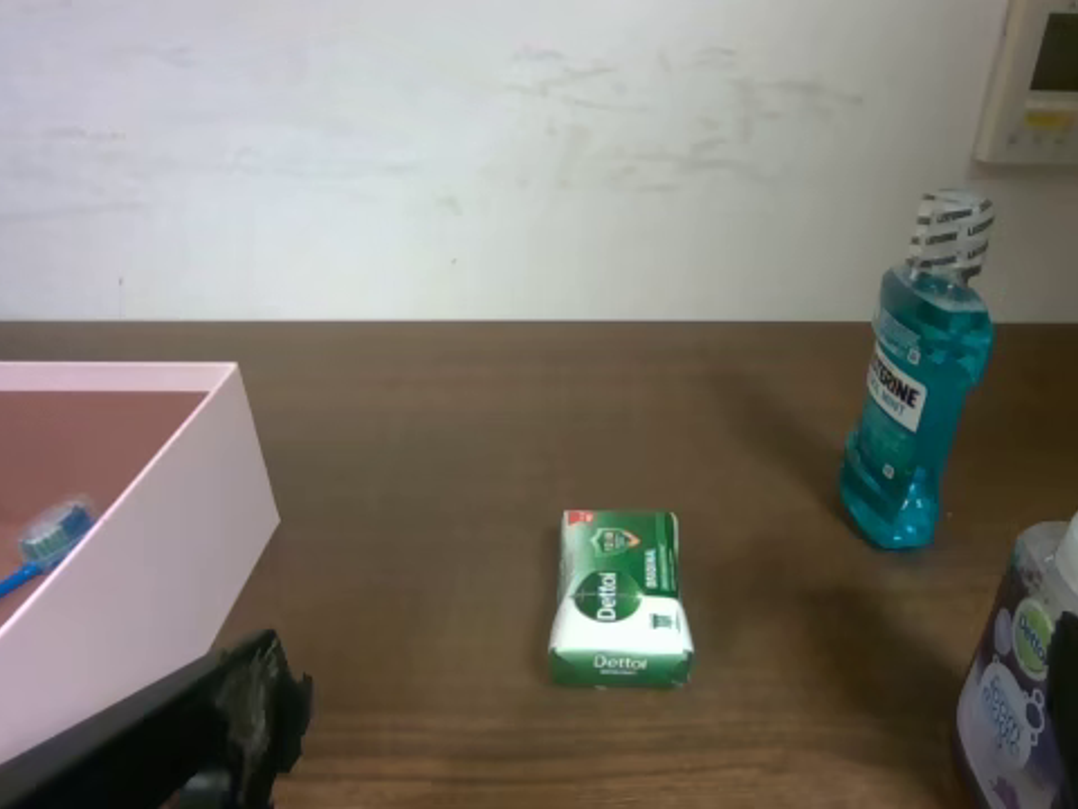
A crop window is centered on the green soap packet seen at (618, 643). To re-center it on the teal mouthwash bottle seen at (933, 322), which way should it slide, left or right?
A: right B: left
A
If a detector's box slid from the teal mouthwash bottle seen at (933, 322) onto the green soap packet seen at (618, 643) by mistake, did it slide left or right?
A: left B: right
A
